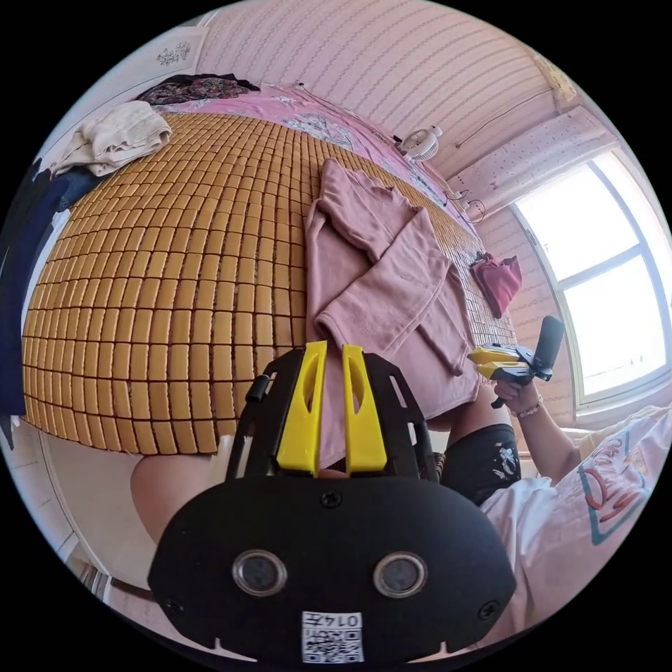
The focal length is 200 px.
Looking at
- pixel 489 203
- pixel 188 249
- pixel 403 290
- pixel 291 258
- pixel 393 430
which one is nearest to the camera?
pixel 393 430

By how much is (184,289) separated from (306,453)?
0.792 feet

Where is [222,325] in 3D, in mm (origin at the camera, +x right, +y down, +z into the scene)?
(-133, -14, 211)

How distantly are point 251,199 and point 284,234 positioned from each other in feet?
0.326

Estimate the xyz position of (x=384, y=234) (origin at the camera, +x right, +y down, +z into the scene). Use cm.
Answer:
(10.8, -22.9, 40.9)

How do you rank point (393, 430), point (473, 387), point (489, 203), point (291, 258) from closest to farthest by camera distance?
point (393, 430), point (291, 258), point (473, 387), point (489, 203)

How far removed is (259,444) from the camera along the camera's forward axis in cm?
6.3

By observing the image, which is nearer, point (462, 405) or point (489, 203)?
point (462, 405)

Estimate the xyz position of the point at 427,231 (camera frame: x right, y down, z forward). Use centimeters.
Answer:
(27.4, -31.5, 51.1)

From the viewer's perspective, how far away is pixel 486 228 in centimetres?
139.6

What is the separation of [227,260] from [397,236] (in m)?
0.376

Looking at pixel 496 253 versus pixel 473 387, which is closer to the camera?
pixel 473 387

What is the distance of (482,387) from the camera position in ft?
1.636

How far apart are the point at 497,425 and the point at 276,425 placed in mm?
554

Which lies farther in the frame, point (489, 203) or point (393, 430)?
point (489, 203)

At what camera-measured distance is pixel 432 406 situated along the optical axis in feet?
1.137

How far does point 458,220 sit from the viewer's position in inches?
37.33

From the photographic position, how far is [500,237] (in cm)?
130.2

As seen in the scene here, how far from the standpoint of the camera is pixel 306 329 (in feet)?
0.850

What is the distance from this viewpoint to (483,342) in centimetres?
57.8

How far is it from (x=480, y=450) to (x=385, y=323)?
368mm

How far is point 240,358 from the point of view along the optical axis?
212mm

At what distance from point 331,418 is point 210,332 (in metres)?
0.181
